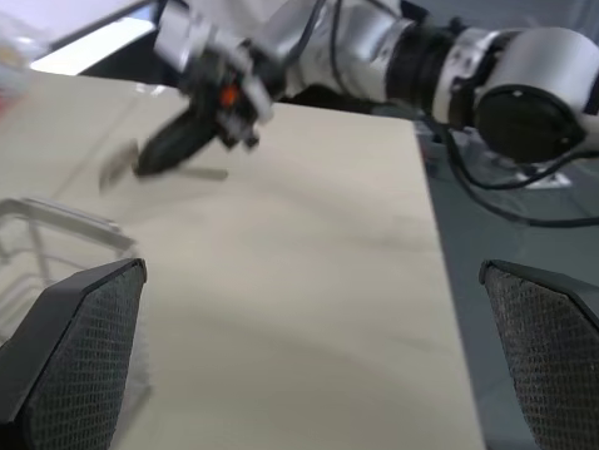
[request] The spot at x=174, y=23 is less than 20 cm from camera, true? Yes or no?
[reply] no
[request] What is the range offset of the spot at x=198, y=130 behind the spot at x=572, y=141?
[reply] about 5.9 cm
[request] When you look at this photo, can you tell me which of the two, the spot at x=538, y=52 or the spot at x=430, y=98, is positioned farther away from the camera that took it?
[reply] the spot at x=430, y=98
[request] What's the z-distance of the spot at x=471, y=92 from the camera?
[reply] about 34.5 cm
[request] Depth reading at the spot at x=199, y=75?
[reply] about 35.3 cm
